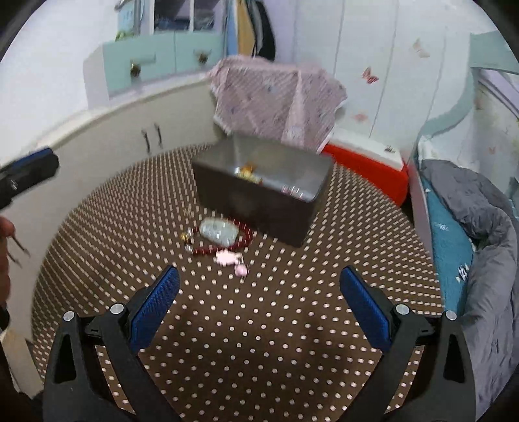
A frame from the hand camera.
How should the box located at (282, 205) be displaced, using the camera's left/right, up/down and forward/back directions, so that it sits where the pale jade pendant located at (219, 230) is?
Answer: Left: 6 cm, then down: 3 cm, then forward: 3 cm
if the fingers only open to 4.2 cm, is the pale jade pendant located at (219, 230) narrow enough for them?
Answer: Yes
